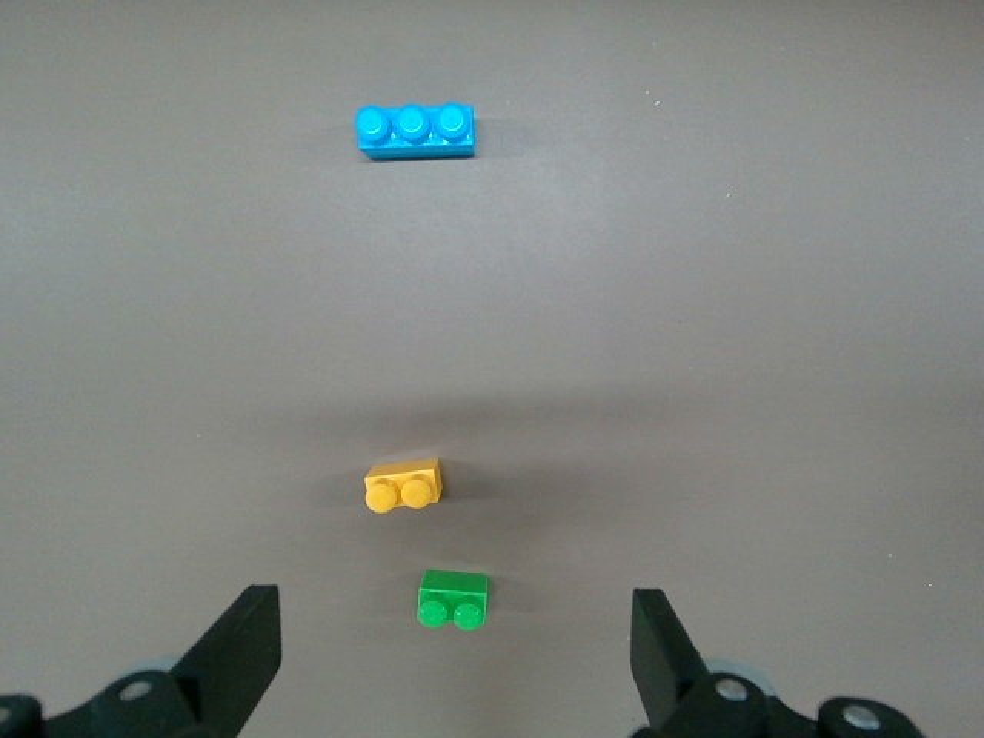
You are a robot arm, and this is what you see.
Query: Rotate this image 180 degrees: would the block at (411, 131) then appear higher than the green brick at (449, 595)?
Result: no
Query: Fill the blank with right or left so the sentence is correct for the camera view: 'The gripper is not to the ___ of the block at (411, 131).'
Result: left
